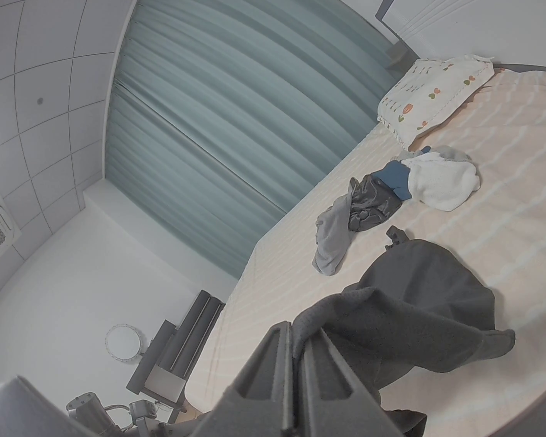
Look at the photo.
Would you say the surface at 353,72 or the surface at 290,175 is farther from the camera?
The surface at 290,175.
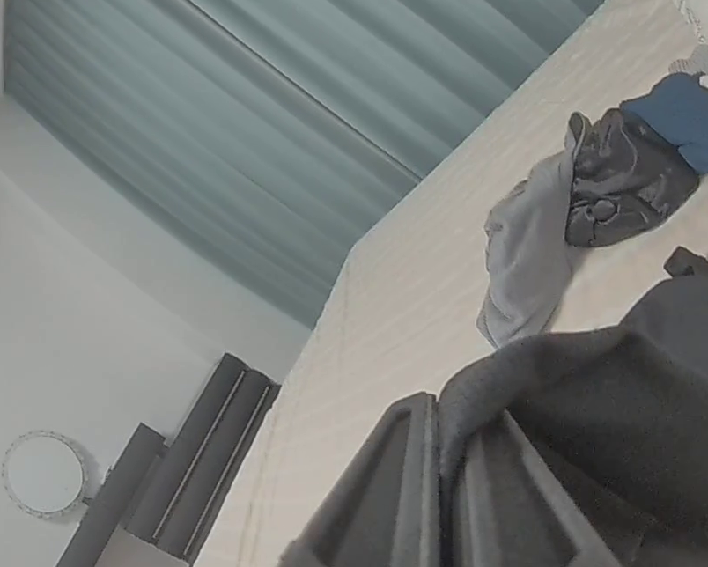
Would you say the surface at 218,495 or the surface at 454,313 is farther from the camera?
The surface at 218,495.
